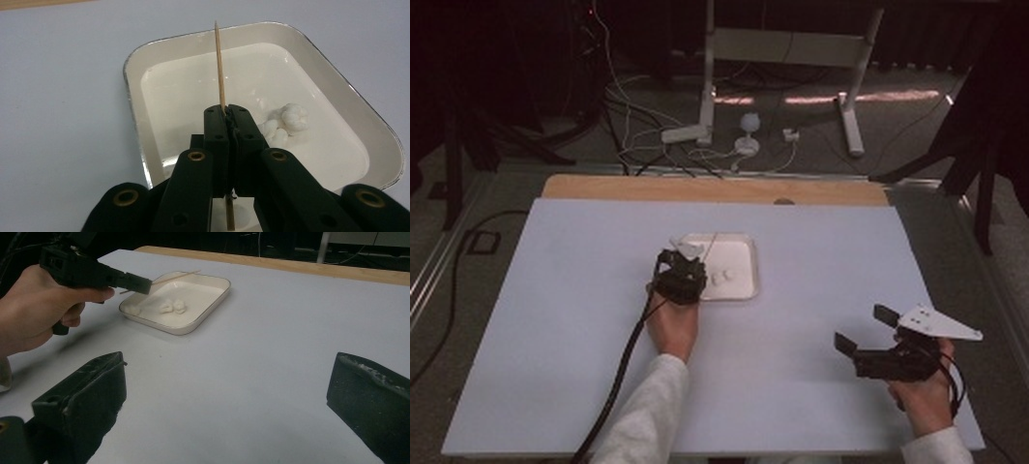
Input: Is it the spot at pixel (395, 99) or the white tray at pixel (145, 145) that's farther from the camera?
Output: When the spot at pixel (395, 99) and the white tray at pixel (145, 145) are compared by camera distance, the farther is the spot at pixel (395, 99).
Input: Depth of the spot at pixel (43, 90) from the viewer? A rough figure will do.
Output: In camera coordinates, the spot at pixel (43, 90) has a depth of 16cm.
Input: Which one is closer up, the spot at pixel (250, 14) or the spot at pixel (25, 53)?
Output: Out of the spot at pixel (250, 14) and the spot at pixel (25, 53), closest to the camera is the spot at pixel (25, 53).
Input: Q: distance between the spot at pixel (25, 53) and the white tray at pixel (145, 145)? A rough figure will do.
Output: The vector from the spot at pixel (25, 53) to the white tray at pixel (145, 145) has a length of 15cm.
